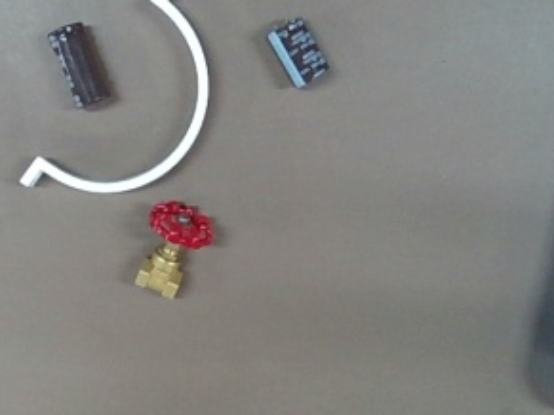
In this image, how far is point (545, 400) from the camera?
2.138ft

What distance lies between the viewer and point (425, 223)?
615mm

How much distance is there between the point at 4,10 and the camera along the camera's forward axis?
551mm

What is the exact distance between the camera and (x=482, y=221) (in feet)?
2.031

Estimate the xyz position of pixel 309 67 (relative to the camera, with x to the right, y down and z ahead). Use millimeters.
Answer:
(22, -104, 555)

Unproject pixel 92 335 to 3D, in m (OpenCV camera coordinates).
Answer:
(-0.155, 0.108, 0.604)

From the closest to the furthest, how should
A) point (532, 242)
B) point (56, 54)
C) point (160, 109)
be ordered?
point (56, 54) → point (160, 109) → point (532, 242)

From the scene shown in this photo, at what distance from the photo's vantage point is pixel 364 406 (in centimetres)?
63.8

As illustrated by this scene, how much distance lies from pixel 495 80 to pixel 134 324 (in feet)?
1.135

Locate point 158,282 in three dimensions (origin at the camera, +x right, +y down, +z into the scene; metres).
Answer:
(-0.094, 0.060, 0.581)

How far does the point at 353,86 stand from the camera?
58.9 centimetres

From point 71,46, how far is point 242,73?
13.4 cm

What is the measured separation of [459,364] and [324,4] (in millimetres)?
313

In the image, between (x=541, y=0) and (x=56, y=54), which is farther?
(x=541, y=0)

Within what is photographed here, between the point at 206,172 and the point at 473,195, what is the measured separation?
21.2 cm

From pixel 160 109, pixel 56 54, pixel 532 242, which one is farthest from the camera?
pixel 532 242

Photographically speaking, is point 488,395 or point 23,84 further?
point 488,395

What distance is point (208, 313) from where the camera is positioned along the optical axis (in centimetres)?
61.0

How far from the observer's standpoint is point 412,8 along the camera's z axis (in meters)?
0.583

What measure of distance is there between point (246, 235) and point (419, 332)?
0.164m

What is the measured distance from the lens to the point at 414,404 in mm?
642

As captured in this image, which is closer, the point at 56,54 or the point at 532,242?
the point at 56,54

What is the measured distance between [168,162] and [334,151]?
132mm
